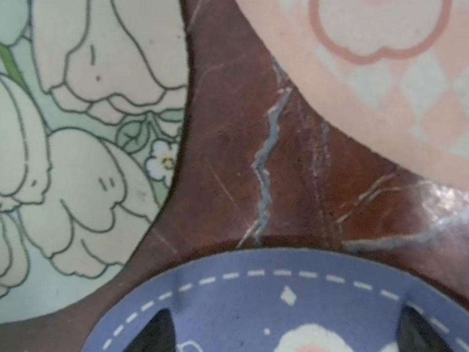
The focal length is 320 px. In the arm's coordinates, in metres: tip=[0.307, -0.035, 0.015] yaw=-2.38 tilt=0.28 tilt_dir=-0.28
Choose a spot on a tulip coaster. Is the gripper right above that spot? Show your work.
Tulip coaster: at (13, 57)
Going straight down, the gripper lands at: (285, 313)
Offset right in the image ≈ -0.079 m
Offset up in the image ≈ 0.071 m
Image right, in the arm's axes = (cos(yaw), sin(yaw)) = (cos(-2.38), sin(-2.38)) = (-0.724, -0.690)
Image up, in the arm's axes = (-sin(yaw), cos(yaw)) = (0.690, -0.724)
Move = offset right × image right + offset up × image up = -0.079 × (-0.724, -0.690) + 0.071 × (0.690, -0.724) = (0.106, 0.003) m
Goal = tip + move = (0.307, -0.035) + (0.106, 0.003) = (0.413, -0.032) m
Distance to move = √(0.106² + 0.003²) = 0.106 m
Lined up (within 0.02 m)? 0.106 ≥ 0.02, so no
